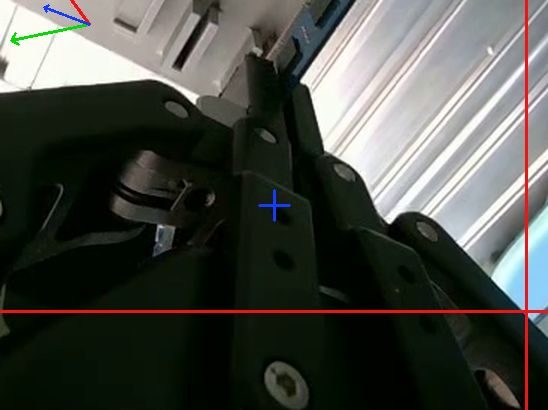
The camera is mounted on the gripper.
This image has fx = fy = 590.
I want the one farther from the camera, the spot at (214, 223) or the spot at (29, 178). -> spot at (214, 223)
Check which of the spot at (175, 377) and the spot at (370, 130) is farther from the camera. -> spot at (370, 130)
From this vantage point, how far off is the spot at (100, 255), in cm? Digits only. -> 10.4
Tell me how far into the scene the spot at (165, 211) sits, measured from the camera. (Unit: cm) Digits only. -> 11.7
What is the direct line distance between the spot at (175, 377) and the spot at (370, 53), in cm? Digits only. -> 28.5
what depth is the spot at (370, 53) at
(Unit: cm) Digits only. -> 32.8
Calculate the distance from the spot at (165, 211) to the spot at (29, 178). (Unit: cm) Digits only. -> 3.8
